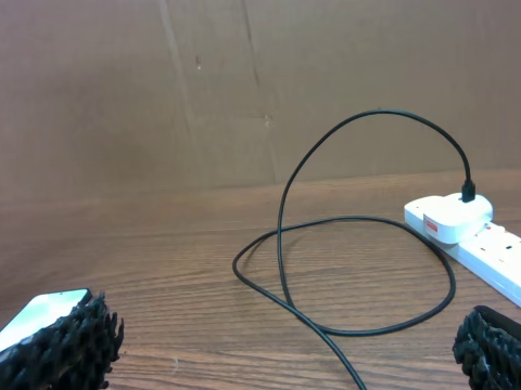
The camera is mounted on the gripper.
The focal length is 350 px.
* **approach-axis distance from the fingertips to the phone:** 0.242 meters
* **the phone lateral displacement from the fingertips:** 0.289 meters to the left
